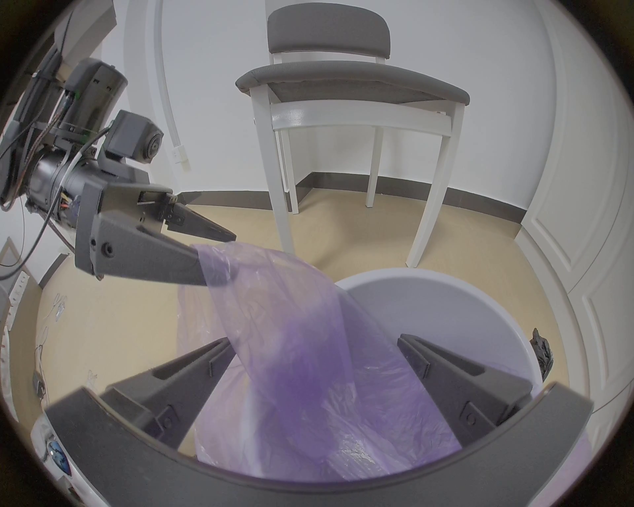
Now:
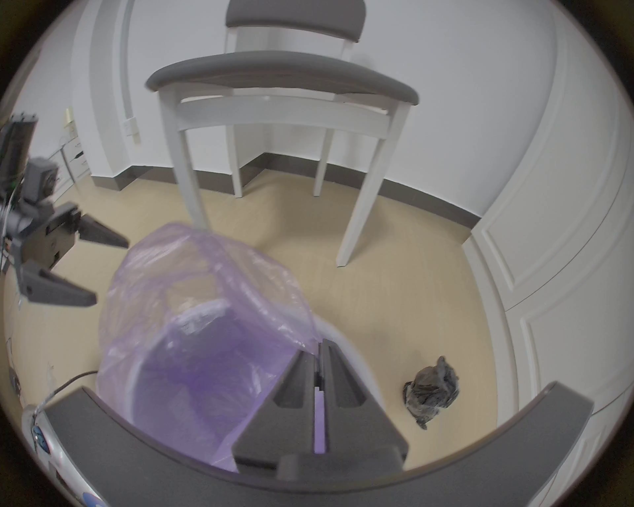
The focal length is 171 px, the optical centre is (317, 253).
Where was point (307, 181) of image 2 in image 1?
[358, 195]
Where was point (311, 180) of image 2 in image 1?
[363, 193]
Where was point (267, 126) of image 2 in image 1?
[313, 147]
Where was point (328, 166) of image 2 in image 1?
[379, 179]
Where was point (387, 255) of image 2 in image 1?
[451, 255]
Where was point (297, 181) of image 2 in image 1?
[348, 196]
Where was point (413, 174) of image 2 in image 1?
[457, 176]
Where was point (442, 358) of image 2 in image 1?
[536, 331]
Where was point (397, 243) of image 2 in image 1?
[457, 243]
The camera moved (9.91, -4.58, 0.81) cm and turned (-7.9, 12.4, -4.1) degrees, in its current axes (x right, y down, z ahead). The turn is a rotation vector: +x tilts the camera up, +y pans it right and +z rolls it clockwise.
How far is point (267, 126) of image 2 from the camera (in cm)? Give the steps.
Same point in image 1: (313, 147)
Lens distortion: too large to triangulate
Estimated depth ≈ 68.2 cm
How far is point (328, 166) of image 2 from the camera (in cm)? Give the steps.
Same point in image 1: (379, 179)
Lens distortion: too large to triangulate
Estimated depth ≈ 77.6 cm
